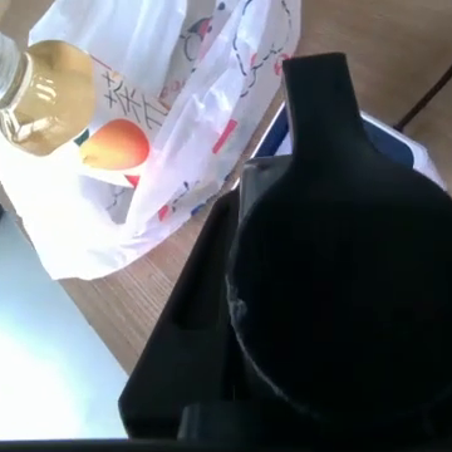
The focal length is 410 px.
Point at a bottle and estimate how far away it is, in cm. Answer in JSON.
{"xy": [64, 101], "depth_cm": 23.0}
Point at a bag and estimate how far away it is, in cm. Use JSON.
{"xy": [94, 221], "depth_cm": 29.8}
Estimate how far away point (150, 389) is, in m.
0.072
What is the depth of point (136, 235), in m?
0.315
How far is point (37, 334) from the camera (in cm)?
142.9
